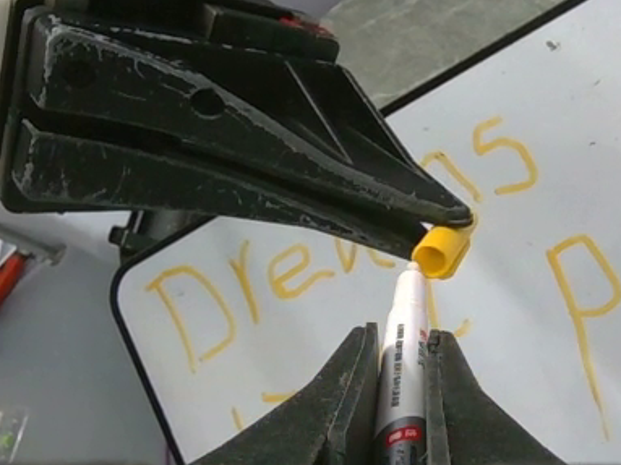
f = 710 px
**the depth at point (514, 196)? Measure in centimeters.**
33.7 cm.

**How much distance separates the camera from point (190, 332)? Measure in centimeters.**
42.2 cm.

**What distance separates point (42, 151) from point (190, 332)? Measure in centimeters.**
23.2 cm.

